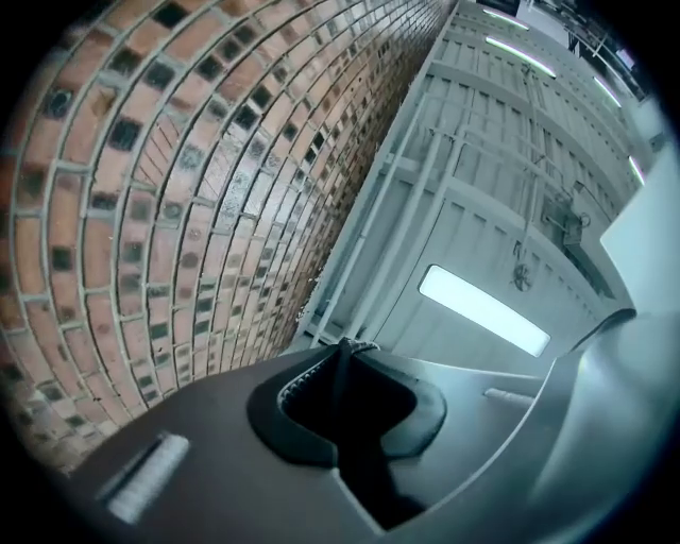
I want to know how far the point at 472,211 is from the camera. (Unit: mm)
1135
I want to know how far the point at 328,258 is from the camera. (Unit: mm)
1048
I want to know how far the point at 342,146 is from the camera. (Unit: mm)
556
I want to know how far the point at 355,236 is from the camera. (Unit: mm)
1407
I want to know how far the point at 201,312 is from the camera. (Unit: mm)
334
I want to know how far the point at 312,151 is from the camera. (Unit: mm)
438
